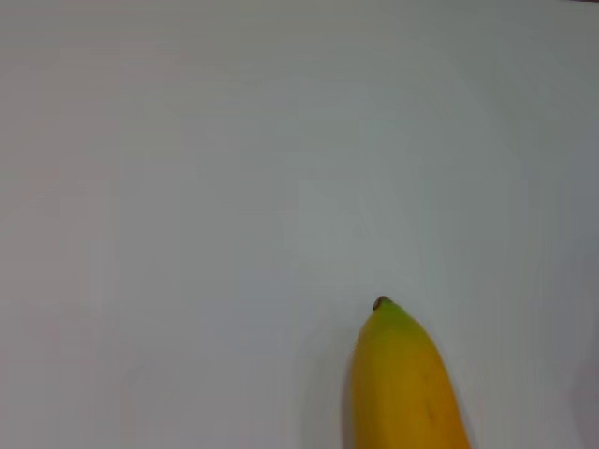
What depth would a depth sensor at the camera report for the spot at pixel (78,60) in cm?
Approximately 34.2 cm.
What depth would a depth sensor at the camera report for the spot at pixel (520,225) in cm?
Approximately 29.2 cm.
What depth would a depth sensor at the camera report for the spot at pixel (214,167) in cm?
Approximately 29.4 cm.
What depth would a depth sensor at the camera report for the spot at pixel (139,139) in cm?
Approximately 30.1 cm.
What depth would a depth sensor at the camera report for the spot at pixel (290,260) in cm?
Approximately 25.8 cm.
